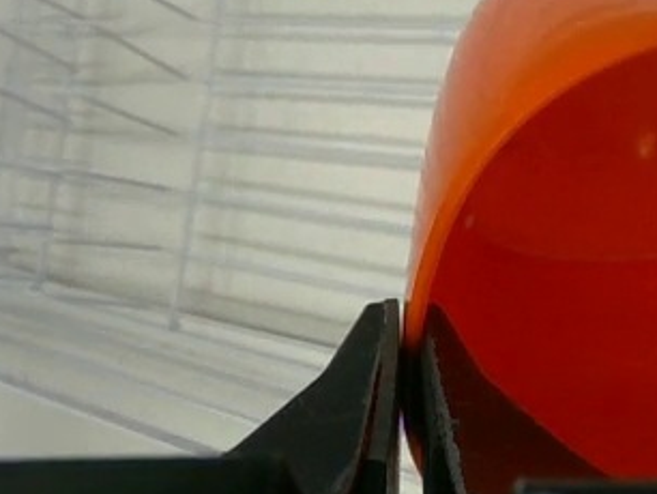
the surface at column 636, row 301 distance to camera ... 189 mm
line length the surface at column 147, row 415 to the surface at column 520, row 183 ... 345 mm
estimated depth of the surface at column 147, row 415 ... 484 mm
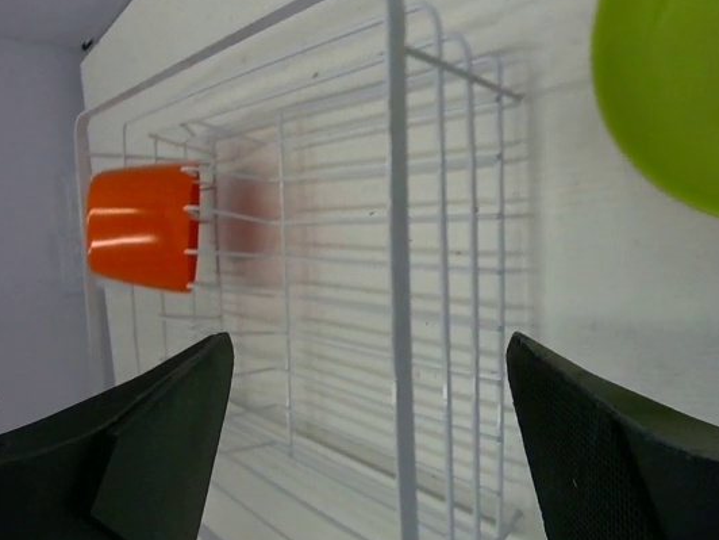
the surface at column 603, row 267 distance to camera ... 252 mm
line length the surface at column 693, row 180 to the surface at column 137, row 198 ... 359 mm
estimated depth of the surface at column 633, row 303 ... 243 mm
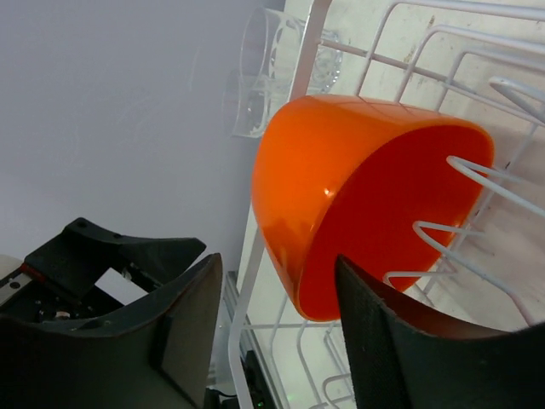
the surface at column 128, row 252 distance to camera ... 280 mm
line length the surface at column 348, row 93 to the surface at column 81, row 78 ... 388 mm
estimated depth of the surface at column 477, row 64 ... 208 mm
